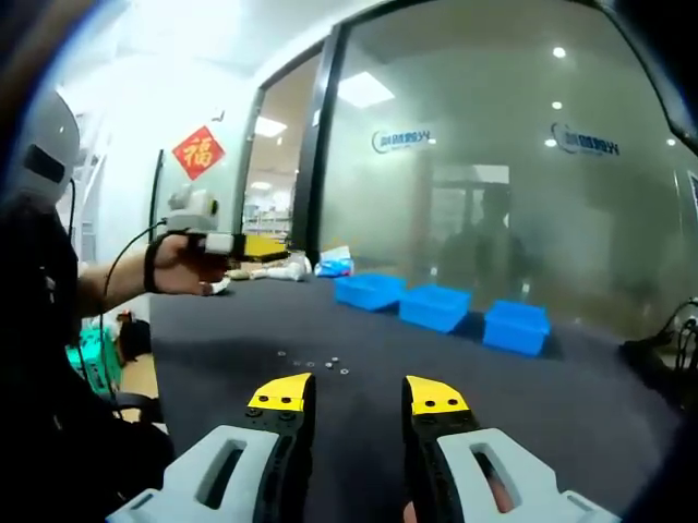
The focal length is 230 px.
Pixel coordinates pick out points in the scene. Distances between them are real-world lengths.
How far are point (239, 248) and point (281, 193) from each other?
4.051ft

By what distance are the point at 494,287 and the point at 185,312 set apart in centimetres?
75.2

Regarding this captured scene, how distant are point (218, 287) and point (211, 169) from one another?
142.5cm

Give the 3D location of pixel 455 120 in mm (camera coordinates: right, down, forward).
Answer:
(308, -481, 587)

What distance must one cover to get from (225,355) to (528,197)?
0.74m

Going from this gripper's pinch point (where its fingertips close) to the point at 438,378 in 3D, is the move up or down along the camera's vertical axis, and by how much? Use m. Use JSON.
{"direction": "down", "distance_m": 0.080}

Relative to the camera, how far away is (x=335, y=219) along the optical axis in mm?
954

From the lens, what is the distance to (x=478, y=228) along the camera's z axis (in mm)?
593

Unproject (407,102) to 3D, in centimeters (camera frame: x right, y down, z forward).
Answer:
(17.6, -61.9, 68.5)

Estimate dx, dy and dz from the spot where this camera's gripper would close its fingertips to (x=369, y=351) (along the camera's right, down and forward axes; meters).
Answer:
(0.002, 0.063, 0.190)

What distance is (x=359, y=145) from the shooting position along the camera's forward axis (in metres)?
0.84

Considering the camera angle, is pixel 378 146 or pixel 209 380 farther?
pixel 378 146

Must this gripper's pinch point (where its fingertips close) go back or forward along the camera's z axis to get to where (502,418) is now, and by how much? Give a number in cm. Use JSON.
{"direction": "forward", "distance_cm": 3.7}

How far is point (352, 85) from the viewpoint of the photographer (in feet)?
2.75

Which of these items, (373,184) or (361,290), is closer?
(361,290)

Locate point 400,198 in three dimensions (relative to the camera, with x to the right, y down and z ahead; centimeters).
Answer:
(13.8, -23.8, 74.8)

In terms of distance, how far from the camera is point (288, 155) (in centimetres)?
127.6

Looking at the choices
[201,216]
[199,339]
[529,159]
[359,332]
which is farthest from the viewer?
[529,159]

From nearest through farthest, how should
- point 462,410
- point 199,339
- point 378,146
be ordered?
point 462,410, point 199,339, point 378,146

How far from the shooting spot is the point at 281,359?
0.27 metres

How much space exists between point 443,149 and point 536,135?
12.24 inches

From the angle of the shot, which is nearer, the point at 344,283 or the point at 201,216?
the point at 201,216

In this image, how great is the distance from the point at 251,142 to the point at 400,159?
147.2 cm

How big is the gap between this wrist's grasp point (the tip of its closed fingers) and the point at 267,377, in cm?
16.4

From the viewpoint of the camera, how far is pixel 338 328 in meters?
0.39

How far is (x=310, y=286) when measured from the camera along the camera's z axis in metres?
0.69

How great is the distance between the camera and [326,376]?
24.7cm
